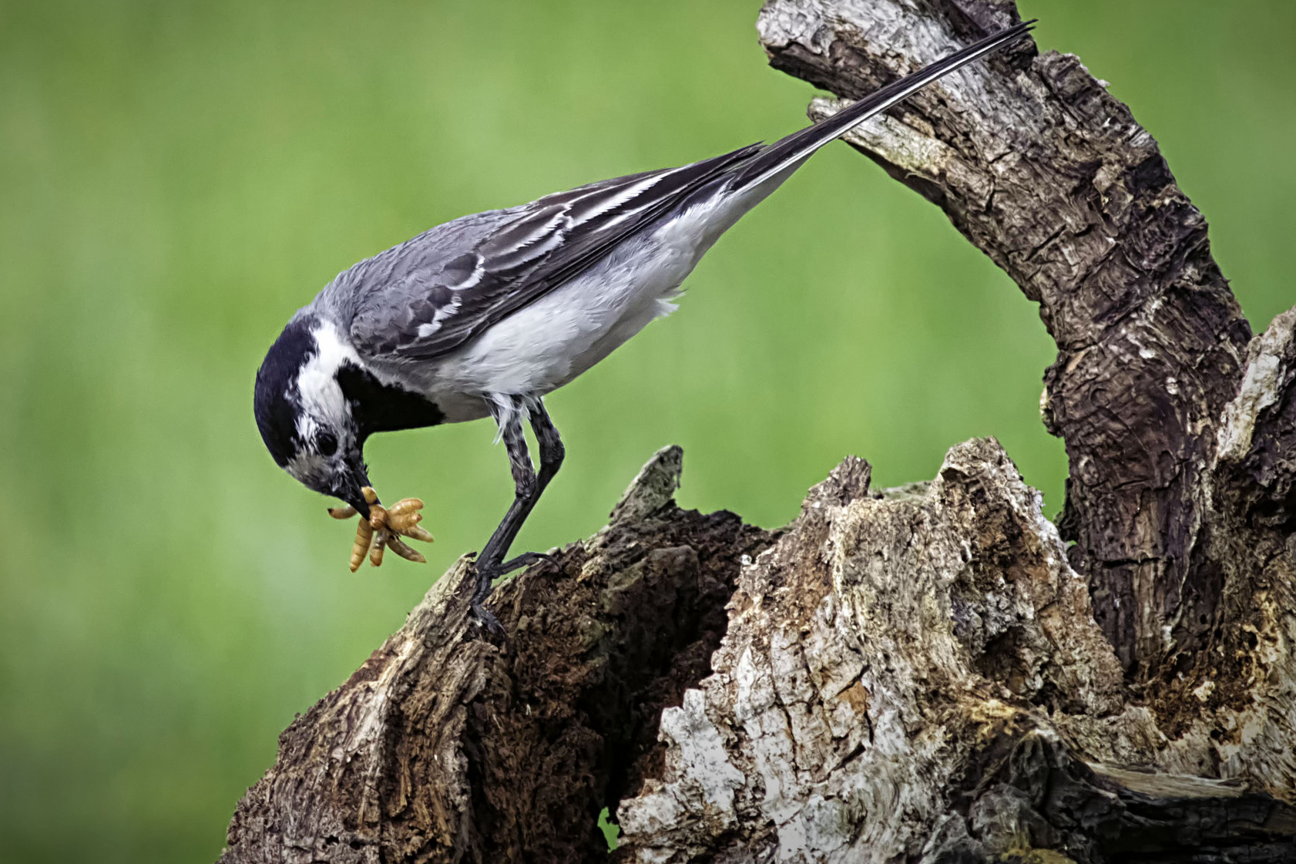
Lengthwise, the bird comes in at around 17.2 centimeters.
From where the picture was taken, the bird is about 33.2 centimeters away.
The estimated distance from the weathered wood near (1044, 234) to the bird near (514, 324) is 10.1 centimeters.
